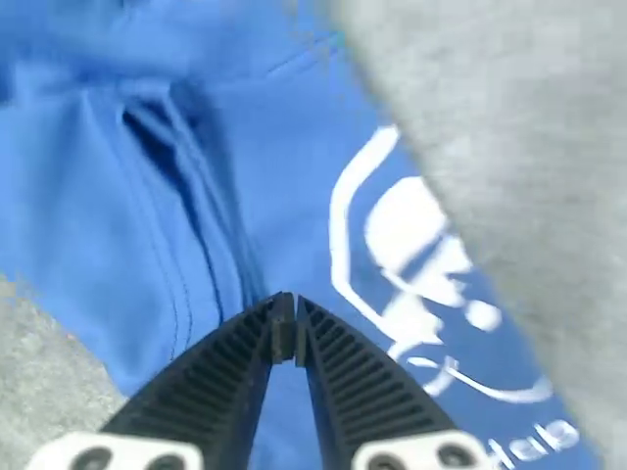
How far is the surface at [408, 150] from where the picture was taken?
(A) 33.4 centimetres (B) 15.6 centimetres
(B)
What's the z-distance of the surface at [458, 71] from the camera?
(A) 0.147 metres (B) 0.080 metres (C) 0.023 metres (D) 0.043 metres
(A)
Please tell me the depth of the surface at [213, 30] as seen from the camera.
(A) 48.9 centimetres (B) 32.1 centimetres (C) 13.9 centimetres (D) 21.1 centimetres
(C)
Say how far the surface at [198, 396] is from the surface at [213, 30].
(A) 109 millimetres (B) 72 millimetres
(A)
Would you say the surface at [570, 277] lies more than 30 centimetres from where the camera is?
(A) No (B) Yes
(A)
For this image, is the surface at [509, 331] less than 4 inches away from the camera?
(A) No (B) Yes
(A)
